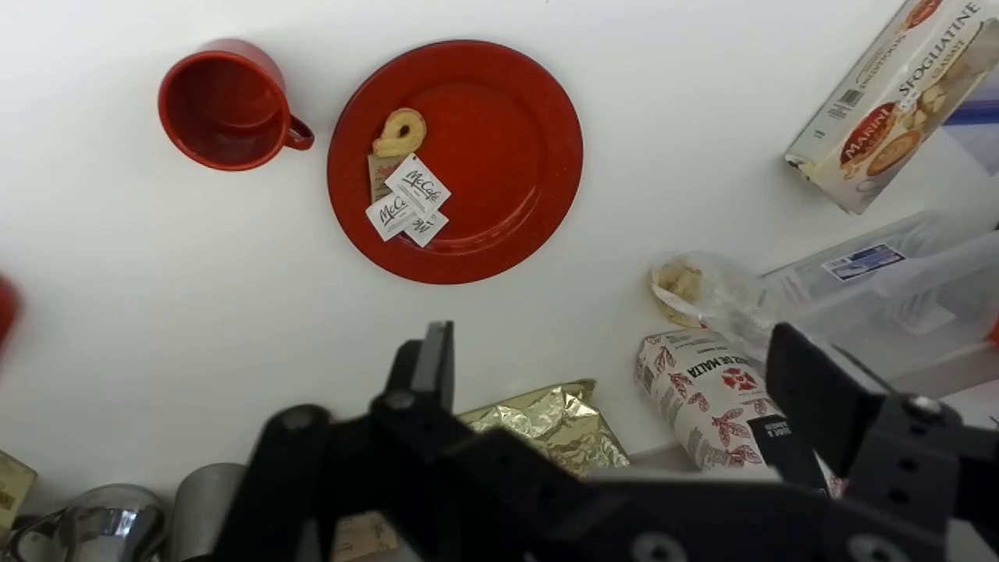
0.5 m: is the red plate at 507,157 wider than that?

No

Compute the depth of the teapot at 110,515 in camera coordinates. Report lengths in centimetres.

67.3 cm

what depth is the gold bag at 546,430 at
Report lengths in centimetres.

74.8 cm

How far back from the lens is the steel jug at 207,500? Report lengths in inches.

27.1 in

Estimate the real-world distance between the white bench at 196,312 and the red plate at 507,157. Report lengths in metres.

0.358 m

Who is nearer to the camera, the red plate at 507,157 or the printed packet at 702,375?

The red plate

